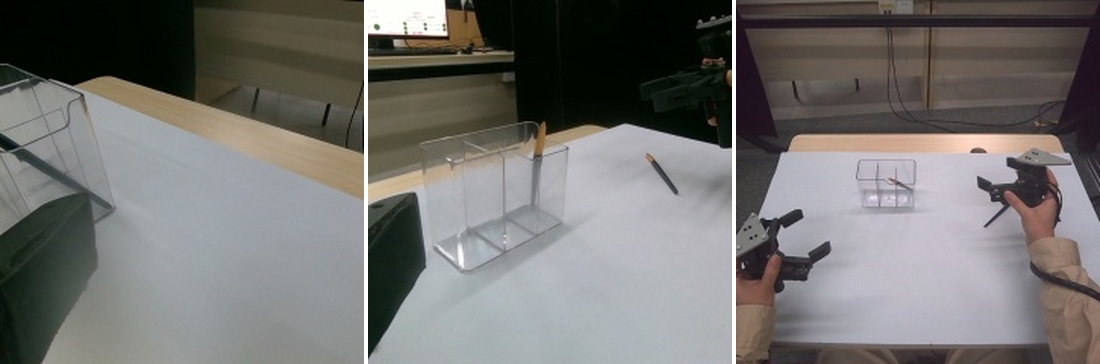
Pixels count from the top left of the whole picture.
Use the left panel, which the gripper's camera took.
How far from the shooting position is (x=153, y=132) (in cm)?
38.3

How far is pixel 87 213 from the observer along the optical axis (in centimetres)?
7.9

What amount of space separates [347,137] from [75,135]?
1.58m

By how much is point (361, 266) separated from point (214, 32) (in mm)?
1475

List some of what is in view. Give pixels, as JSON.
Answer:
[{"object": "box", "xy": [23, 137]}]

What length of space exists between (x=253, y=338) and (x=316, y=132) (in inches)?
62.99

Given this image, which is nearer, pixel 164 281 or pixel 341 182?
pixel 164 281

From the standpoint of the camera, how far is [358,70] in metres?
1.17

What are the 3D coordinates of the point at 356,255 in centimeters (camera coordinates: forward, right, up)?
(21.3, 12.1, -5.1)

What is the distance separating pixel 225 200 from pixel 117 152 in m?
0.14

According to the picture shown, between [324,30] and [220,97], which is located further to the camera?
[220,97]

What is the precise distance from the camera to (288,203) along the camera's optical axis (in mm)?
263

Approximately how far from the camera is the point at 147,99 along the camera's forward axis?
0.52m

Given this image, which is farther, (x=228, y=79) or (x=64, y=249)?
(x=228, y=79)

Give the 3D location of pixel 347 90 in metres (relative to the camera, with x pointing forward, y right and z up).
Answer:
(1.233, 0.660, 0.365)

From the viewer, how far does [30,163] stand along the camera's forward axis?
0.716 ft

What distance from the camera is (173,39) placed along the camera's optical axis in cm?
119.3

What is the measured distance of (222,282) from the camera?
0.696 feet
